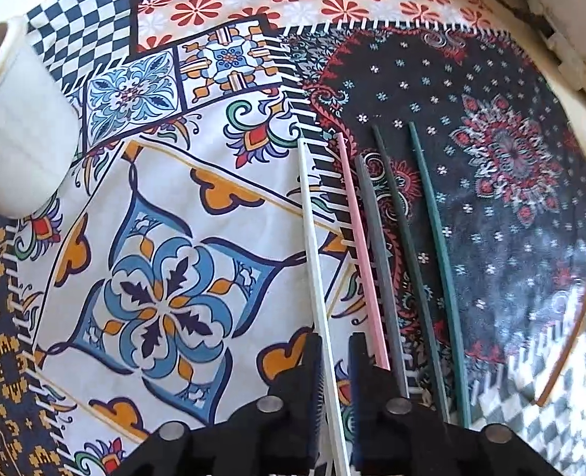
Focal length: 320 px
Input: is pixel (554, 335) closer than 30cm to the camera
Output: yes
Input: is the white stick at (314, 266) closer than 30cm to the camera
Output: yes
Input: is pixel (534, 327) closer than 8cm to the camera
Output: no
